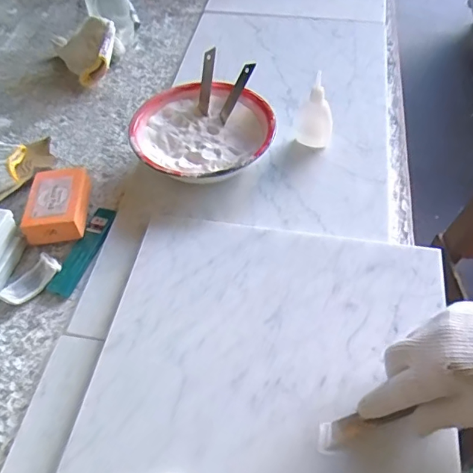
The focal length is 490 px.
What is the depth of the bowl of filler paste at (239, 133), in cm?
58.5
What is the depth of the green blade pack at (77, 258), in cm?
52.4
